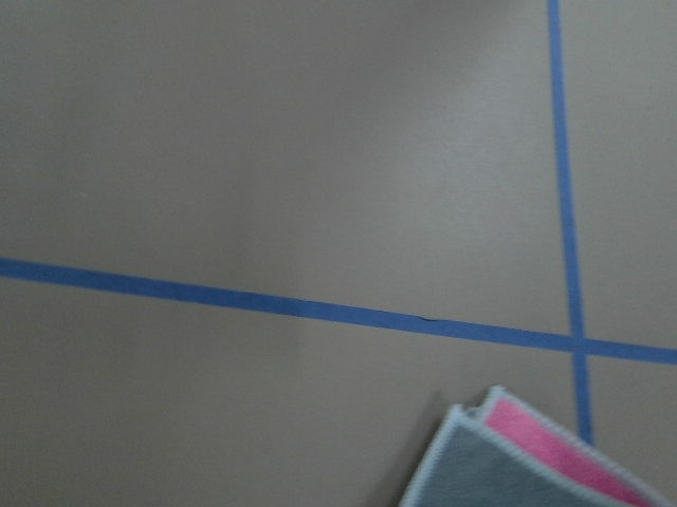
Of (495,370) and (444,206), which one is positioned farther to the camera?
(444,206)

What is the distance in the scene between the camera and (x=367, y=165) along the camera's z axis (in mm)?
313

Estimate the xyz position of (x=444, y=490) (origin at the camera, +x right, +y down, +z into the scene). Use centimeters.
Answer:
(5.7, 12.7, 26.5)

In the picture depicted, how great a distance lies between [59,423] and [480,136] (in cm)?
30.2

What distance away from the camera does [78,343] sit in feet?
0.842

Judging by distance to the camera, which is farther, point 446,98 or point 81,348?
point 446,98

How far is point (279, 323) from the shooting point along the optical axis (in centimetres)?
27.8

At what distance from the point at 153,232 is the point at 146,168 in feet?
0.131

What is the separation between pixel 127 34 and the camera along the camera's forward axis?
30.6cm

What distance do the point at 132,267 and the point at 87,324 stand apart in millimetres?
38

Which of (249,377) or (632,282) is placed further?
(632,282)

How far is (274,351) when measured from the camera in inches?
10.77

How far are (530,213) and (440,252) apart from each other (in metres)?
0.071

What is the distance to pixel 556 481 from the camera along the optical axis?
0.911ft

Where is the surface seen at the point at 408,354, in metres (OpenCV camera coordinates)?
(0.041, 0.058, 0.286)

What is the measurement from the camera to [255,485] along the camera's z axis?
255 mm

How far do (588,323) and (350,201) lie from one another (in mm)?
171

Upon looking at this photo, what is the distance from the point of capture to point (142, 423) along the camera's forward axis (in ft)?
0.829

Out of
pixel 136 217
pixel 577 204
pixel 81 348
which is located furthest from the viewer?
pixel 577 204

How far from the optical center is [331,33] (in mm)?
333

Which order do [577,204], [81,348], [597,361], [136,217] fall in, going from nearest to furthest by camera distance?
[81,348]
[136,217]
[597,361]
[577,204]

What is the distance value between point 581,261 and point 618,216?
0.048 m

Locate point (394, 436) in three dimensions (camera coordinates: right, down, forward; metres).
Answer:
(0.031, 0.101, 0.273)
